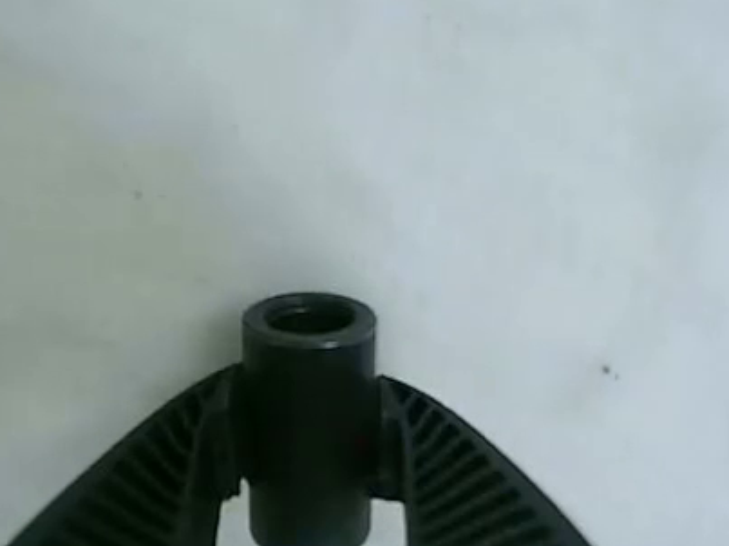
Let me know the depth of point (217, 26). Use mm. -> Approximately 120 mm.
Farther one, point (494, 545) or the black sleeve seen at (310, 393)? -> The black sleeve seen at (310, 393).
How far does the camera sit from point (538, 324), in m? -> Approximately 0.138 m.
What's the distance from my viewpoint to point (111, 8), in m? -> Approximately 0.118 m.
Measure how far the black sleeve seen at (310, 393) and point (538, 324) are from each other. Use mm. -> Approximately 45 mm.
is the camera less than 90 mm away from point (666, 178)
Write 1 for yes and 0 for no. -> 0
